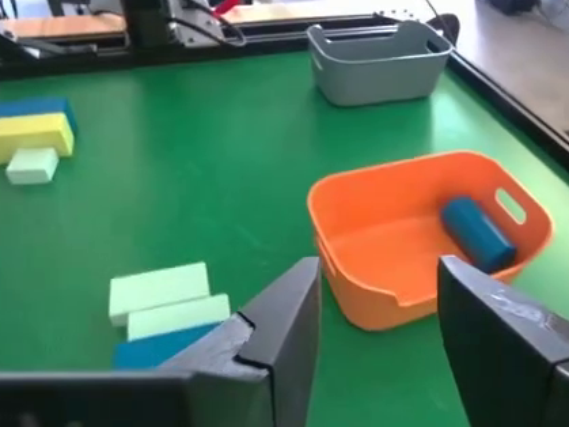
The planar move that aligns the end effector with the pale mint-green block located at (x=173, y=284) is 12.4 cm to the left and 9.4 cm down.
The separation between the fingertips and the orange tray located at (x=374, y=206) measures 22.8 cm.
The dark blue block located at (x=480, y=240) is located 22.4 cm from the end effector's fingertips.
In the gripper's forward direction, the gap from the tips to the pale mint-green block located at (x=173, y=284) measures 15.6 cm.
